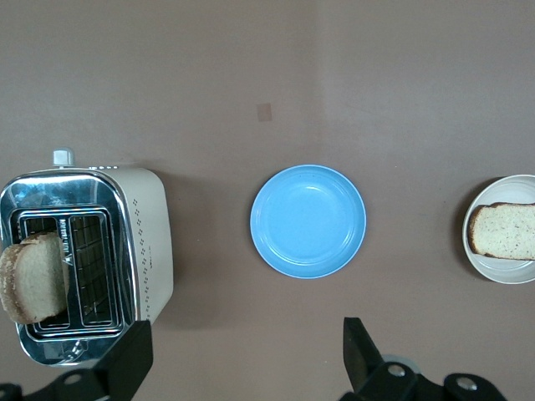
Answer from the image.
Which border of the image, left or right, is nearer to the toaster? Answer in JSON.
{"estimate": "left"}

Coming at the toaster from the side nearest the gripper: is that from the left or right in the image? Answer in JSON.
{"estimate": "right"}

